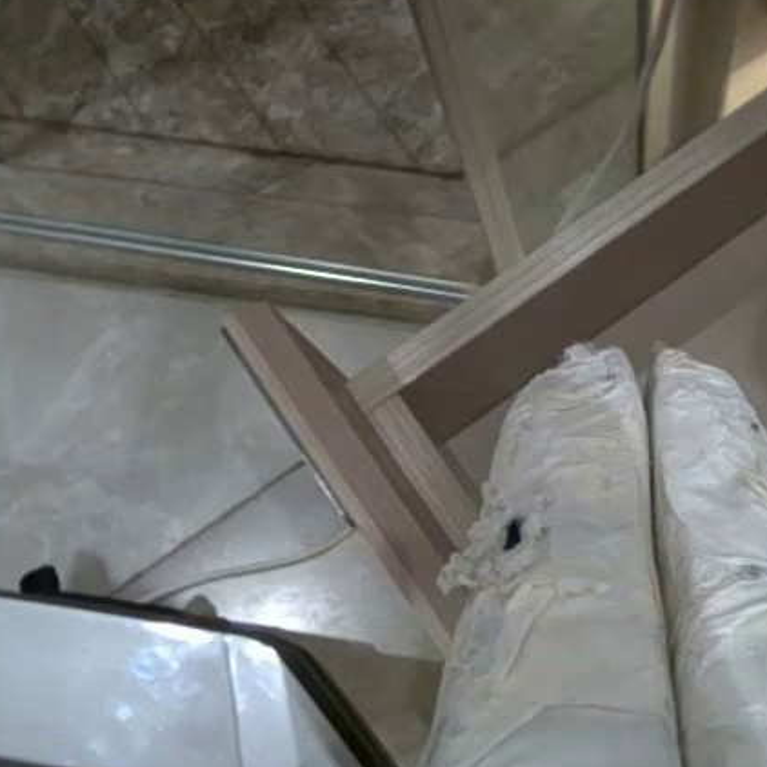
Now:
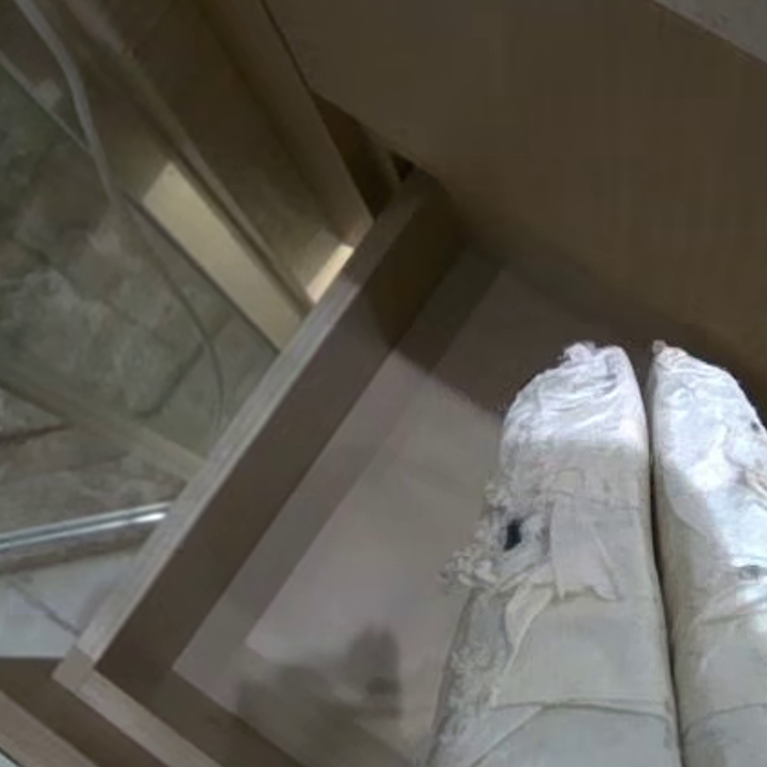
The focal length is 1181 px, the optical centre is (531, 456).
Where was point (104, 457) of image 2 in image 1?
[394, 208]
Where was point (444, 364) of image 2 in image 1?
out of view
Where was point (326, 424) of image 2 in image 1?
[733, 213]
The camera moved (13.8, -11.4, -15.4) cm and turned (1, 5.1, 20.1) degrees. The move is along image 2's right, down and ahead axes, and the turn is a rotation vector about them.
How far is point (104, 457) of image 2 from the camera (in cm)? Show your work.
Match in image 1: (394, 208)
Lens distortion: small
Corrected for the turn = (394, 208) rotated by (-1, -5.1, -20.1) degrees = (214, 306)
Parallax in y = 306 - 457 = -151 px
Pixels from centre = 306 - 456 = -150 px
Depth = (focal length · move down - pixels from centre · move ahead) / parallax = (1181 · (-11.4) - (-150) · (-15.4)) / (-151) = (-13463.4 - 2310) / (-151) = -15773.4 / (-151) = 104.5 cm
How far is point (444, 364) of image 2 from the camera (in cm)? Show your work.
Match in image 1: out of view, so can't triangulate
Estimated depth ≈ 80.6 cm
